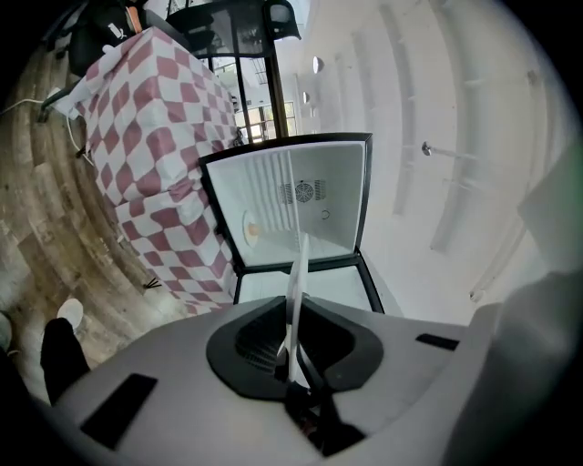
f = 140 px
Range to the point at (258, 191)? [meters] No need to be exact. Approximately 0.55 meters
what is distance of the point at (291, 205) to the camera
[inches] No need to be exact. Approximately 23 inches
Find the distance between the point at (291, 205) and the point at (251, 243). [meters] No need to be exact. Approximately 0.24 meters
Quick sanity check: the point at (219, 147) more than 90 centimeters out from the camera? Nope
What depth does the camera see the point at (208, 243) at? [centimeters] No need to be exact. Approximately 35 centimeters
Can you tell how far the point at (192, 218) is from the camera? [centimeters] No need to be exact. Approximately 30 centimeters
